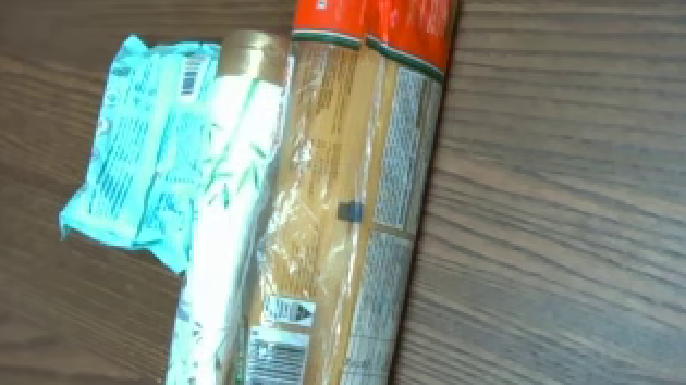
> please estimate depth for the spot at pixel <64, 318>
Estimated at 43.7cm.
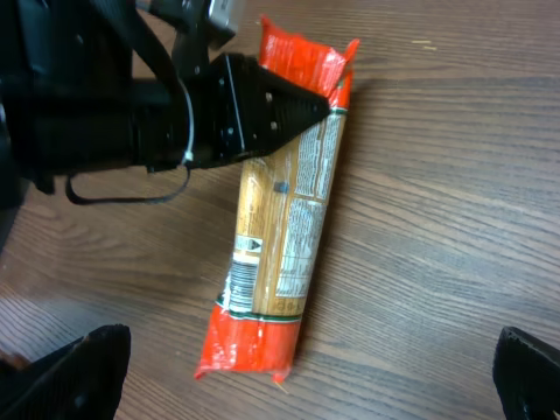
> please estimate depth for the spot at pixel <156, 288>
Estimated at 44.9cm.
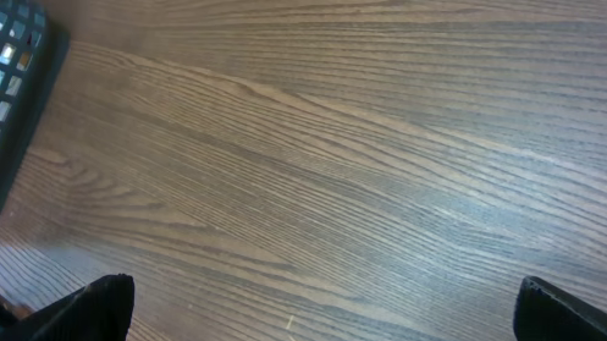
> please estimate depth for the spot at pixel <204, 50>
Estimated at 48.6cm.
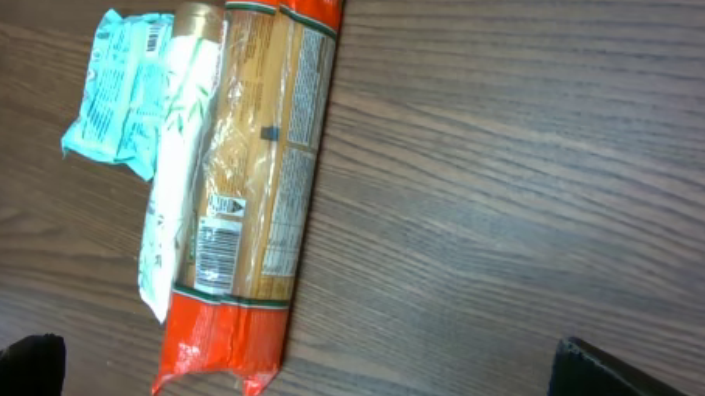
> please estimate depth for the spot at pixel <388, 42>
Estimated at 33.9cm.
